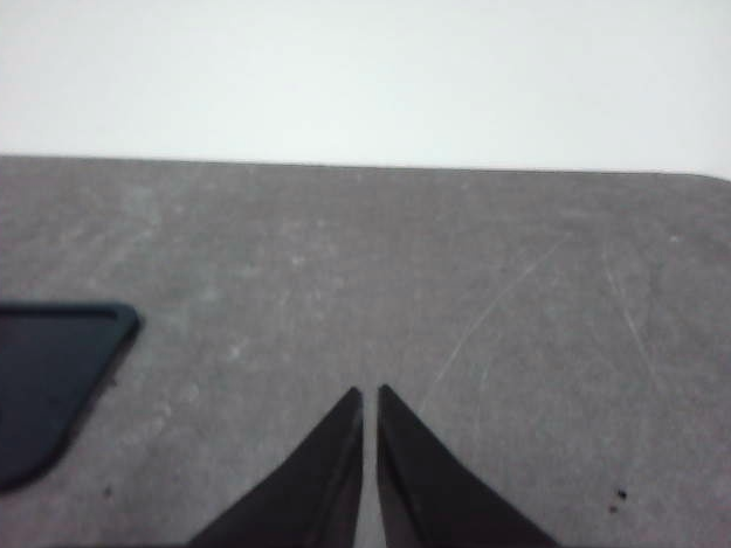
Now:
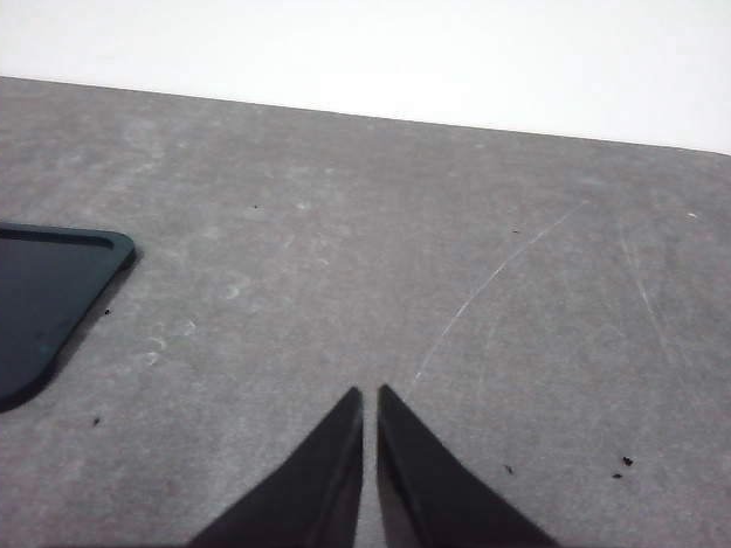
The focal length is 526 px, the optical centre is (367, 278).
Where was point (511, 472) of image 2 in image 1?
hidden
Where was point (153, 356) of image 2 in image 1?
[160, 424]
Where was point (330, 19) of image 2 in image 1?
[312, 80]
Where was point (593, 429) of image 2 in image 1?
[588, 464]
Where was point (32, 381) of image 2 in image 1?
[45, 458]
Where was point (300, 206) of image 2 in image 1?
[294, 261]
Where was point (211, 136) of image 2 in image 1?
[206, 198]
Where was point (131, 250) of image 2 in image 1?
[134, 319]
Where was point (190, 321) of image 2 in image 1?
[193, 386]
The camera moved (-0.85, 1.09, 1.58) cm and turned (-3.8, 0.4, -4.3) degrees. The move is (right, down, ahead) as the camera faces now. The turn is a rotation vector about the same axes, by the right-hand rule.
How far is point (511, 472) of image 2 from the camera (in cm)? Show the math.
Same point in image 1: hidden, so can't triangulate
Estimated depth: about 25.1 cm
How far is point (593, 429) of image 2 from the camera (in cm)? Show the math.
Same point in image 1: (588, 464)
Lens distortion: small
Without the rotation = (588, 464) rotated by (3.8, -0.4, 4.3) degrees = (566, 441)
Disparity in x = 566 - 593 = -27 px
Pixels from centre = 566 - 367 = 199 px
Depth = (focal length * move right - pixels from centre * move ahead) / disparity = (526 * (-0.85) - 199 * 1.58) / (-27) = (-447.1 - 314.42) / (-27) = -761.52 / (-27) = 28.2 cm
